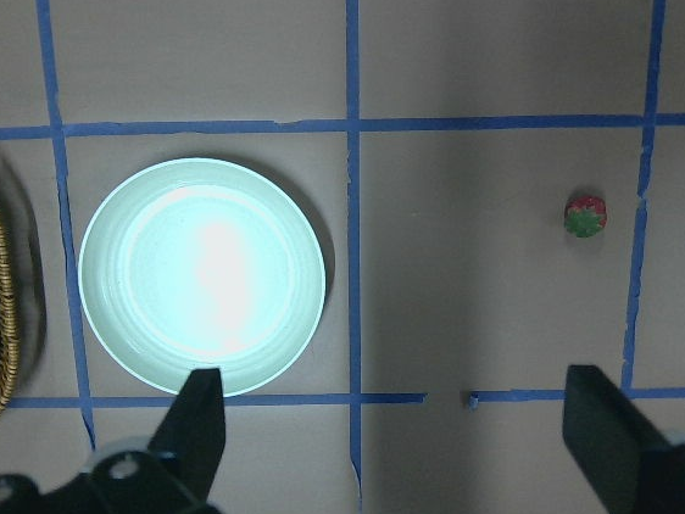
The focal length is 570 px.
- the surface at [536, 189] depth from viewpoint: 0.465m
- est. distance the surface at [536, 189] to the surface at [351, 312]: 0.185m
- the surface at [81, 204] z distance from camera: 0.471m
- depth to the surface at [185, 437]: 0.114m
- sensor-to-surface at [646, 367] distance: 0.497m
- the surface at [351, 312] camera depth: 0.489m
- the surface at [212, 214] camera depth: 0.464m
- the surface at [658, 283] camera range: 0.481m
